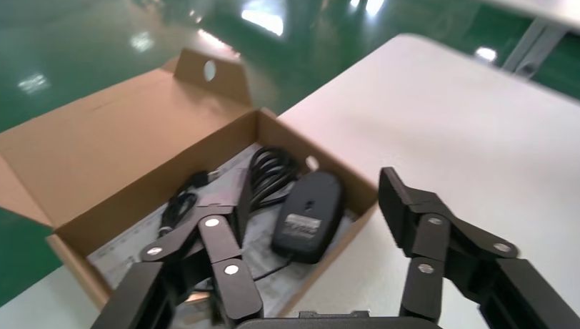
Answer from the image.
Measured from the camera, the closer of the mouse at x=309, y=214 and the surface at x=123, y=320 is the surface at x=123, y=320.
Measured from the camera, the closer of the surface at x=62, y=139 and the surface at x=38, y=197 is the surface at x=38, y=197.
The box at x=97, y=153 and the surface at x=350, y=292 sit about 28.9 cm from each other.
